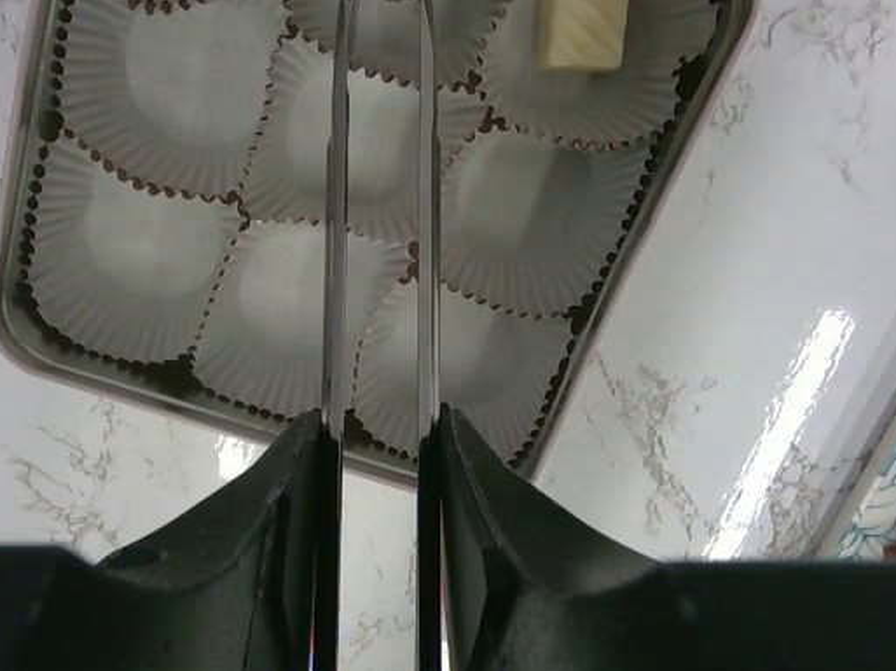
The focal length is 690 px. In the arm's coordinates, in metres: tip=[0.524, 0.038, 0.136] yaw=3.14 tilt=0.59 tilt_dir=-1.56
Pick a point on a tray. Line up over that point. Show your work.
Tray: at (165, 385)
Going straight down, the gripper lands at: (384, 317)
Offset right in the image ≈ -0.075 m
Offset up in the image ≈ -0.022 m
Image right, in the arm's axes = (cos(yaw), sin(yaw)) = (cos(3.14), sin(3.14)) = (-1.000, 0.002)
Image up, in the arm's axes = (-sin(yaw), cos(yaw)) = (-0.002, -1.000)
Move = offset right * image right + offset up * image up = -0.075 * (-1.000, 0.002) + (-0.022) * (-0.002, -1.000) = (0.075, 0.022) m
Target = tip + move = (0.524, 0.038) + (0.075, 0.022) = (0.599, 0.060) m
Distance to move = sqrt(0.075^2 + 0.022^2) = 0.078 m
Lined up already (within 0.02 m)? 0.078 >= 0.02, so no
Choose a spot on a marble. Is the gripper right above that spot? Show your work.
Marble: at (748, 367)
Going straight down, the gripper lands at: (384, 317)
Offset right in the image ≈ 0.145 m
Offset up in the image ≈ -0.030 m
Image right, in the arm's axes = (cos(yaw), sin(yaw)) = (cos(3.14), sin(3.14)) = (-1.000, 0.002)
Image up, in the arm's axes = (-sin(yaw), cos(yaw)) = (-0.002, -1.000)
Move = offset right * image right + offset up * image up = 0.145 * (-1.000, 0.002) + (-0.030) * (-0.002, -1.000) = (-0.145, 0.030) m
Target = tip + move = (0.524, 0.038) + (-0.145, 0.030) = (0.379, 0.068) m
Distance to move = sqrt((-0.145)^2 + 0.030^2) = 0.148 m
Lined up (within 0.02 m)? 0.148 >= 0.02, so no
